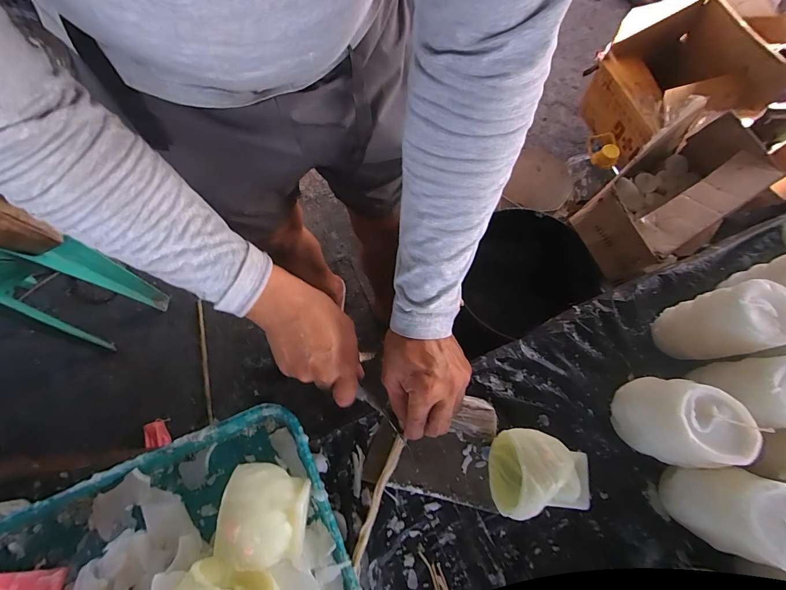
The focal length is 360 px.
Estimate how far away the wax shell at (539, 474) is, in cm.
35.6
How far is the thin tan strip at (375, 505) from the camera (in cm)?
36.9
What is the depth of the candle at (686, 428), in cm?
34.4
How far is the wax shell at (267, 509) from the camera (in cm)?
33.4
